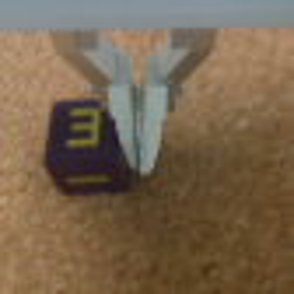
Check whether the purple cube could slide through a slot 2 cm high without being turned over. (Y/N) N
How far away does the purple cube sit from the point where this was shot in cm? ~16.4 cm
